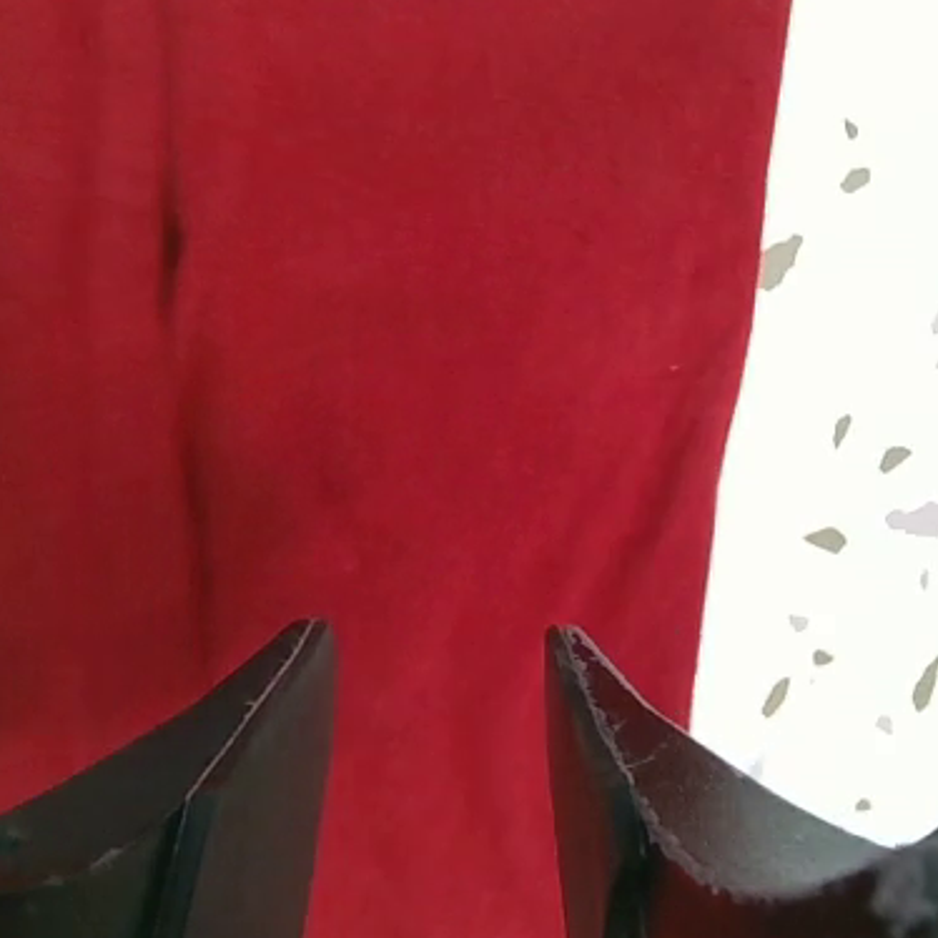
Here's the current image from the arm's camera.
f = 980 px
Input: How far are the fingers' ends from the red cloth at x=8, y=480?
A) 5 cm B) 3 cm C) 8 cm D) 2 cm
Output: C) 8 cm
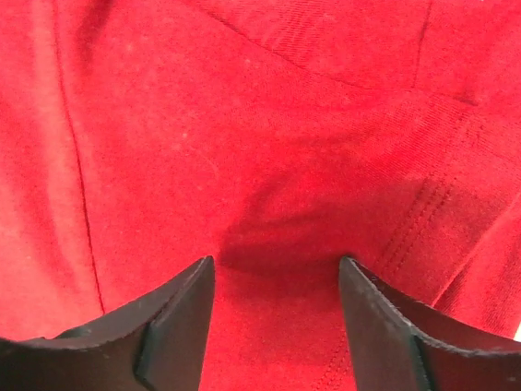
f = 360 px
Input: How far are the fingers' ends from the red cloth at x=278, y=134?
A) 5 cm B) 2 cm C) 4 cm
Output: A) 5 cm
